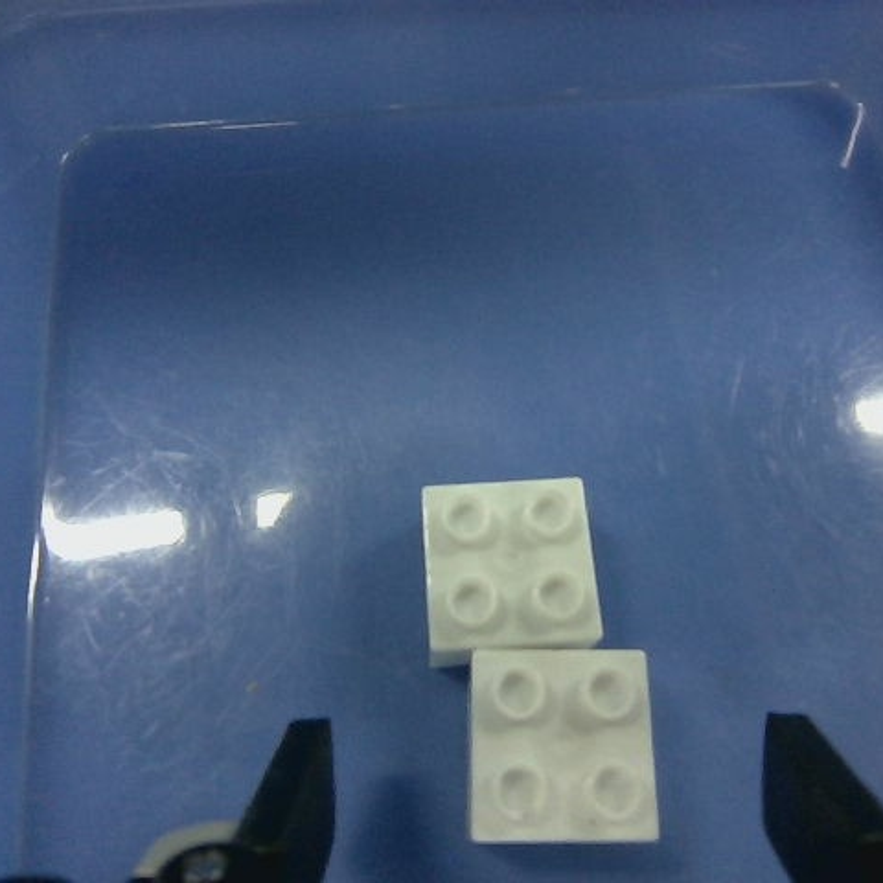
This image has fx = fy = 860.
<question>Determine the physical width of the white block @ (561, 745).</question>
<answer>Approximately 1.3 in.</answer>
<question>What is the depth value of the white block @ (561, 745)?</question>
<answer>The camera is 5.9 in from the white block @ (561, 745).</answer>
